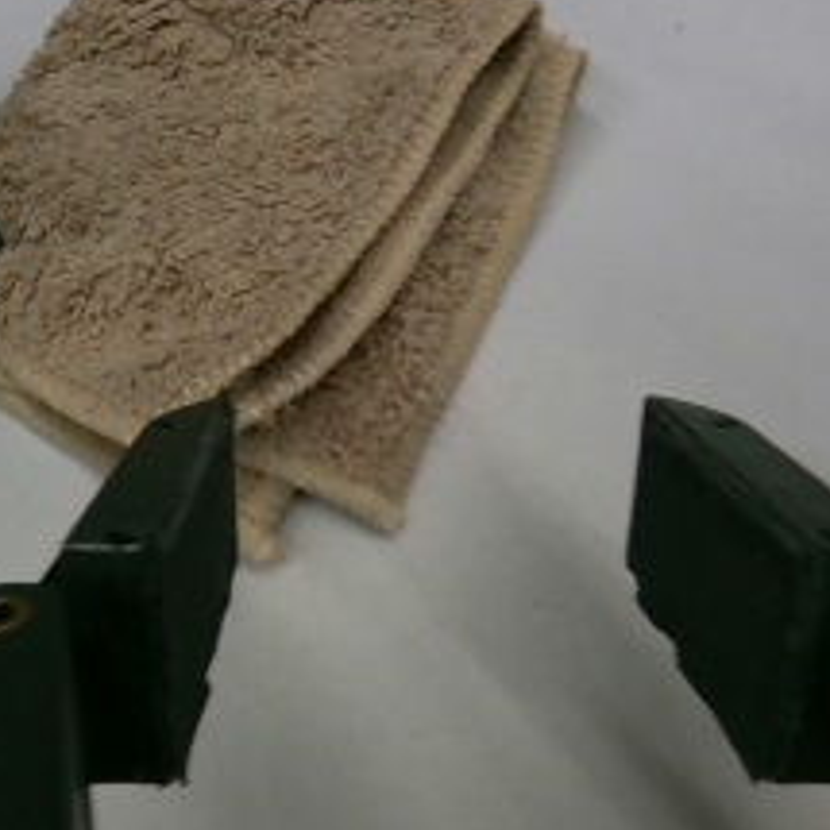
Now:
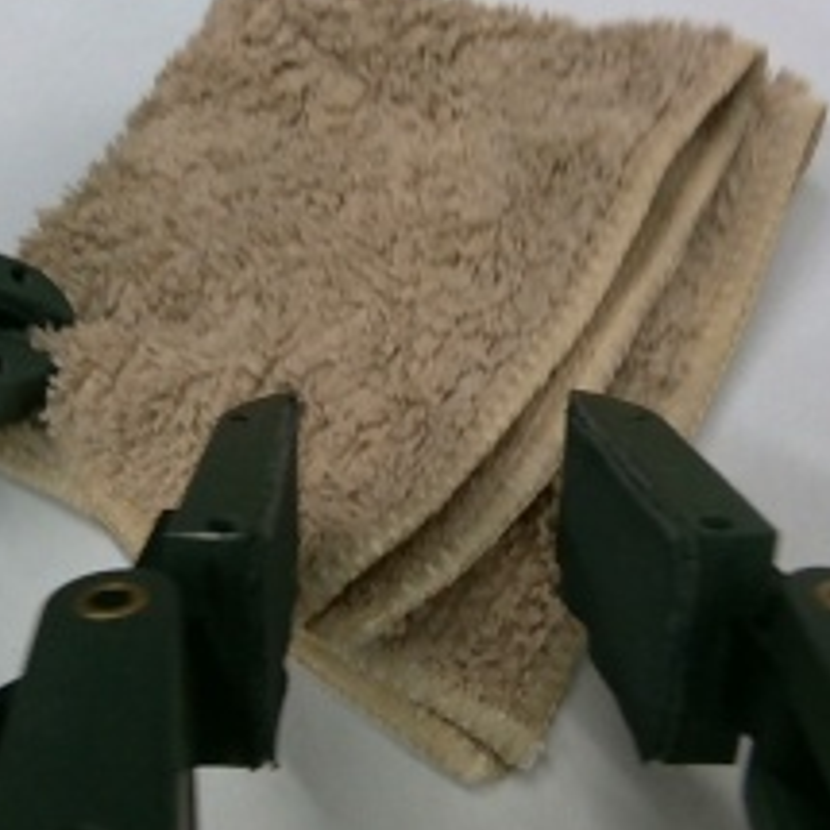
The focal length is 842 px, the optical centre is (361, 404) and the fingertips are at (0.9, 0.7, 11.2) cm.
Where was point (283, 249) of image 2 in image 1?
[168, 170]
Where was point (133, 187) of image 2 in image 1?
[37, 136]
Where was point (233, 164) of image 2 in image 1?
[124, 113]
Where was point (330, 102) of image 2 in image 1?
[203, 57]
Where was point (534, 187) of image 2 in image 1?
[369, 107]
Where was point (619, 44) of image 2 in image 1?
[434, 2]
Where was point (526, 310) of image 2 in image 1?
[361, 191]
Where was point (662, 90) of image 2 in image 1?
[466, 33]
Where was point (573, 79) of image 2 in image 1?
[400, 30]
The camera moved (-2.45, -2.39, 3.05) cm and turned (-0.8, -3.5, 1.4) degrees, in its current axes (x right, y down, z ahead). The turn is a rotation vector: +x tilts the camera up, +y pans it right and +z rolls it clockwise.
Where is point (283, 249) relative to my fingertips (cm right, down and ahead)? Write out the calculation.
Match in image 1: (168, 170)
Lens distortion: small
Corrected for the turn = (168, 170) rotated by (0.8, 3.5, -1.4) degrees = (215, 164)
Shift in y = 164 - 249 = -85 px
Pixels from centre = 164 - 404 = -240 px
Depth = (focal length * move down - pixels from centre * move ahead) / shift = (842 * (-2.39) - (-240) * 3.05) / (-85) = (-2012.38 - (-732)) / (-85) = -1280.38 / (-85) = 15.1 cm
Right of the camera = (x - centre x) * depth / focal length = (283 - 361) * 15.1 / 842 = -1.4 cm
Down from the camera = (y - centre y) * depth / focal length = (249 - 404) * 15.1 / 842 = -2.8 cm
From the fingertips = (right, down, depth) - fingertips = (-1.4, -2.8, 15.1) - (0.9, 0.7, 11.2) = (-2.3, -3.5, 3.9) cm
Is that point where the fingertips would close? no
